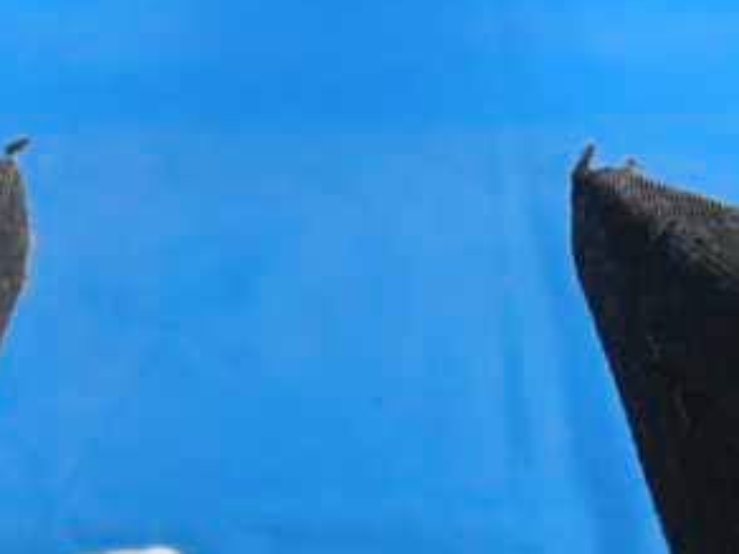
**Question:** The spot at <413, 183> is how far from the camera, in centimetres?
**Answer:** 60.2 cm.

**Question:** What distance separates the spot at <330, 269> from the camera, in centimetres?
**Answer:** 57.1 cm.

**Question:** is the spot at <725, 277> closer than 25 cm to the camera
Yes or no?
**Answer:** Yes.

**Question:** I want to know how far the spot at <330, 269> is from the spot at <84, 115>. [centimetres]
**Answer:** 12.8 cm.

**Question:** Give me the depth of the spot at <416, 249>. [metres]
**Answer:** 0.578 m.

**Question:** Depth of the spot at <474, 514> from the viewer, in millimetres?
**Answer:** 499 mm.

